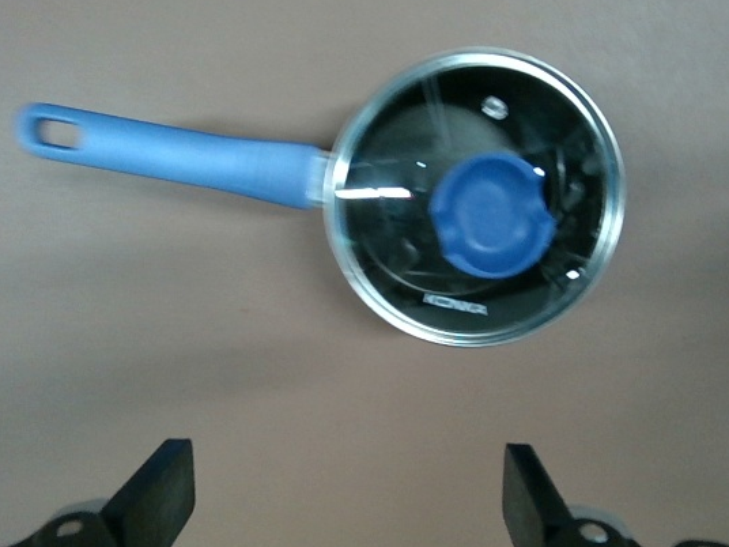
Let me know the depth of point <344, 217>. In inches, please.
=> Approx. 12.1in.
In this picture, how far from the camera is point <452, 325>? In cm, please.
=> Approx. 31.6cm.
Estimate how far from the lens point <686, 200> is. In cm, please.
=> Approx. 38.4cm.
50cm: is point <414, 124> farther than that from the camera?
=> No.
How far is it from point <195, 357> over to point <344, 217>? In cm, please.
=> Approx. 19.2cm.
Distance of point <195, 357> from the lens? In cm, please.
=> Approx. 41.9cm.
